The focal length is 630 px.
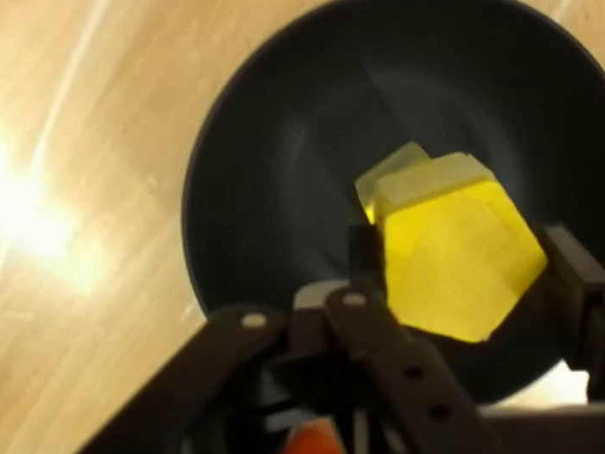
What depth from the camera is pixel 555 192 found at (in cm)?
26.2

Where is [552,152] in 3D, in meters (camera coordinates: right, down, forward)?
(0.106, -0.032, 0.257)

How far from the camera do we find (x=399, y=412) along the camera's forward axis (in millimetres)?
82

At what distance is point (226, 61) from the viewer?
0.286 meters

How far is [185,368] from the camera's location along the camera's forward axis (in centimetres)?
10.3

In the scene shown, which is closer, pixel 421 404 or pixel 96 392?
pixel 421 404

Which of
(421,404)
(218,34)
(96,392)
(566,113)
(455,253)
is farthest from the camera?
(96,392)

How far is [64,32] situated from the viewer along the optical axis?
0.938 feet

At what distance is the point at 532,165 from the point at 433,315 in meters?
0.145

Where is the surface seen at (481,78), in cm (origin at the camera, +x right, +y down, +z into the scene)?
(7.6, -6.4, 26.3)

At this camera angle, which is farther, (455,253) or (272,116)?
(272,116)

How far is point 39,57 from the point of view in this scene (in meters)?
0.289

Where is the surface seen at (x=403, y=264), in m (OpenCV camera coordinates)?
(0.024, 0.009, 0.149)

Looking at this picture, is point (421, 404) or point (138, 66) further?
point (138, 66)

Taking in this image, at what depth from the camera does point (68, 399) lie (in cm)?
33.6

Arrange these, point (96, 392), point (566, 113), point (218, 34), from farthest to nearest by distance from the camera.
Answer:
point (96, 392) → point (218, 34) → point (566, 113)

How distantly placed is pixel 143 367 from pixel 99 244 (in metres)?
0.068

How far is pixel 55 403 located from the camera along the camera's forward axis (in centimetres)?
33.7

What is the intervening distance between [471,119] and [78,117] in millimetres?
176

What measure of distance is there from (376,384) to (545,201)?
205mm

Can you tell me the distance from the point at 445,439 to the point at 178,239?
247mm

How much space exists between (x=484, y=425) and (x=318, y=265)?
223 millimetres

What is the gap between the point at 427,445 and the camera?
0.075 m
